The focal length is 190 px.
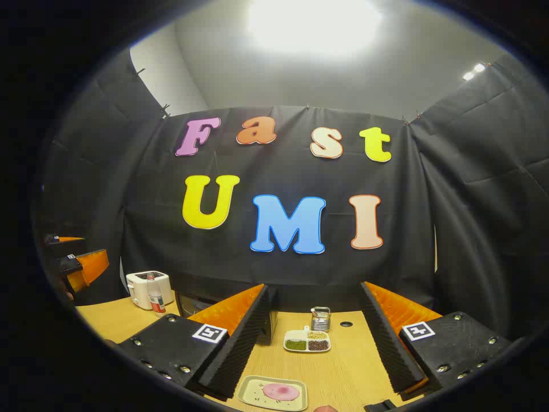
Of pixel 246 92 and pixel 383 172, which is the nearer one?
pixel 383 172

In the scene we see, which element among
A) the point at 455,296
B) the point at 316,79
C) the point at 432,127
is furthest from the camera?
the point at 316,79

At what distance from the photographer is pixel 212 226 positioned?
35.38 inches

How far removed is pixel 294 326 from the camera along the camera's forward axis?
23.28 inches

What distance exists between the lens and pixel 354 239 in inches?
30.91

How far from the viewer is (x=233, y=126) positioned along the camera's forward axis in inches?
41.64

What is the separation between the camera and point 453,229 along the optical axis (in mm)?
557

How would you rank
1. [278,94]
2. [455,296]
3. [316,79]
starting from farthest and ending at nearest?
[278,94], [316,79], [455,296]

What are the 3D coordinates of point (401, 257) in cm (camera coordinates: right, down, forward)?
(61.6, 29.7, 72.2)

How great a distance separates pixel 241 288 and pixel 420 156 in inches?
51.87

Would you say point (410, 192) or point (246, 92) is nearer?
point (410, 192)

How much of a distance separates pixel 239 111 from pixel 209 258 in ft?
3.417

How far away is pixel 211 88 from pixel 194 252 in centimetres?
231.2

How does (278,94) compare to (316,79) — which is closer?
(316,79)

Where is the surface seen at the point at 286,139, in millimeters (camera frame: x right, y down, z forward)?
(52, -418, 969)

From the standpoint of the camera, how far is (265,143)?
3.199 feet

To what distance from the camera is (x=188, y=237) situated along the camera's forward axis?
914mm

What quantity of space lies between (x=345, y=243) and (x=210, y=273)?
2.280ft

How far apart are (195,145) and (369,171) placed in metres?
1.061

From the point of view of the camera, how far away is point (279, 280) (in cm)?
78.9

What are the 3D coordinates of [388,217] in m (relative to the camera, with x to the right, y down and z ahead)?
(0.560, 0.062, 0.788)

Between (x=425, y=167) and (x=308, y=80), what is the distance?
1.657 meters

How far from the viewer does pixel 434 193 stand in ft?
2.295
